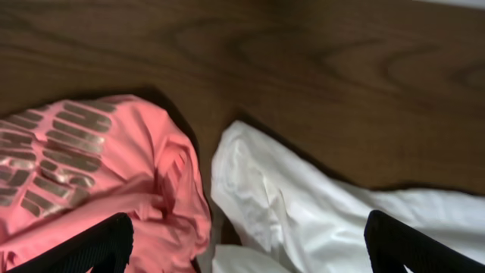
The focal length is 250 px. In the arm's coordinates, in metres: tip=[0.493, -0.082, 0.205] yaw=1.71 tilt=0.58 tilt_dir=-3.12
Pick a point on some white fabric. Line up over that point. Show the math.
White fabric: at (297, 212)
Spot straight below the gripper: (230, 185)
Error right in the picture ≈ 0.078 m
Error up in the picture ≈ -0.031 m
Picture right, in the arm's axes = (cos(yaw), sin(yaw)) = (cos(1.71), sin(1.71)) = (-0.139, 0.990)
Picture up, in the arm's axes = (-sin(yaw), cos(yaw)) = (-0.990, -0.139)
Move = error right × picture right + error up × picture up = 0.078 × (-0.139, 0.990) + (-0.031) × (-0.990, -0.139) = (0.020, 0.082) m
Target = tip + move = (0.493, -0.082) + (0.020, 0.082) = (0.513, 0.000) m
Distance to move = √(0.020² + 0.082²) = 0.084 m
Lined up before the move (within 0.02 m)? 0.084 ≥ 0.02, so no
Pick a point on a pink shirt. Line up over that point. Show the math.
Pink shirt: at (98, 158)
Spot straight below the gripper: (230, 185)
Error right in the picture ≈ -0.141 m
Error up in the picture ≈ 0.029 m
Picture right, in the arm's axes = (cos(yaw), sin(yaw)) = (cos(1.71), sin(1.71)) = (-0.139, 0.990)
Picture up, in the arm's axes = (-sin(yaw), cos(yaw)) = (-0.990, -0.139)
Move = error right × picture right + error up × picture up = -0.141 × (-0.139, 0.990) + 0.029 × (-0.990, -0.139) = (-0.009, -0.144) m
Target = tip + move = (0.493, -0.082) + (-0.009, -0.144) = (0.484, -0.226) m
Distance to move = √((-0.009)² + (-0.144)²) = 0.144 m
Lined up before the move (within 0.02 m)? 0.144 ≥ 0.02, so no
